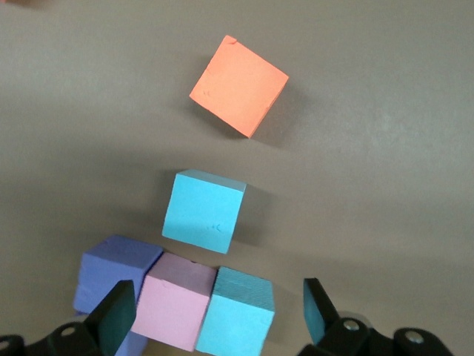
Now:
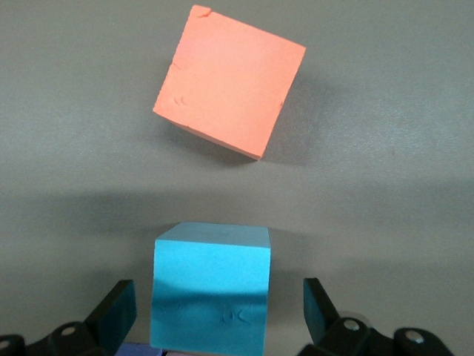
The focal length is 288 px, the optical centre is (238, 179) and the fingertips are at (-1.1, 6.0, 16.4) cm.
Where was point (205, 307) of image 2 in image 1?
[198, 219]
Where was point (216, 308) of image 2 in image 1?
[205, 221]
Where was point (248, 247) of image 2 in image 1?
[230, 188]
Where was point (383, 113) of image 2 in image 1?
[338, 124]
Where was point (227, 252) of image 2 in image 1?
[217, 189]
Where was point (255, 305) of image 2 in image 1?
[228, 223]
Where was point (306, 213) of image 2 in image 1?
[274, 179]
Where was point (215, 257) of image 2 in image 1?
[210, 191]
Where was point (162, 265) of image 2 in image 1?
[178, 189]
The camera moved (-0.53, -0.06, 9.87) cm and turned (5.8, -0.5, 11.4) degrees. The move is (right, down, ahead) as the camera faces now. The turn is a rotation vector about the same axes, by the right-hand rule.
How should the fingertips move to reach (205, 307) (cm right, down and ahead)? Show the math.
Match in image 1: (198, 219)
Lens distortion: small
With the camera's turn undone = (198, 219) rotated by (-5.8, 0.5, -11.4) degrees = (212, 256)
Disparity in y = 256 - 307 = -51 px
Pixels from centre = 256 - 179 = 77 px
Depth = (focal length * move down - pixels from centre * move ahead) / disparity = (288 * (-0.06) - 77 * 9.87) / (-51) = (-17.28 - 759.99) / (-51) = -777.27 / (-51) = 15.2 cm
Right of the camera = (x - centre x) * depth / focal length = (205 - 238) * 15.2 / 288 = -1.7 cm
Down from the camera = (y - centre y) * depth / focal length = (307 - 179) * 15.2 / 288 = 6.8 cm
Offset = (right, down, depth) - fingertips = (-1.7, 6.8, 15.2) - (-1.1, 6.0, 16.4) = (-0.6, 0.8, -1.2) cm
Between the fingers? yes
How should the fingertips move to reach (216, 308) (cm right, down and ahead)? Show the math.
Match in image 1: (205, 221)
Lens distortion: small
With the camera's turn undone = (205, 221) rotated by (-5.8, 0.5, -11.4) degrees = (219, 257)
Disparity in y = 257 - 308 = -51 px
Pixels from centre = 257 - 179 = 78 px
Depth = (focal length * move down - pixels from centre * move ahead) / disparity = (288 * (-0.06) - 78 * 9.87) / (-51) = (-17.28 - 769.86) / (-51) = -787.14 / (-51) = 15.4 cm
Right of the camera = (x - centre x) * depth / focal length = (216 - 238) * 15.4 / 288 = -1.2 cm
Down from the camera = (y - centre y) * depth / focal length = (308 - 179) * 15.4 / 288 = 6.9 cm
Offset = (right, down, depth) - fingertips = (-1.2, 6.9, 15.4) - (-1.1, 6.0, 16.4) = (-0.1, 0.9, -1.0) cm
Between the fingers? yes
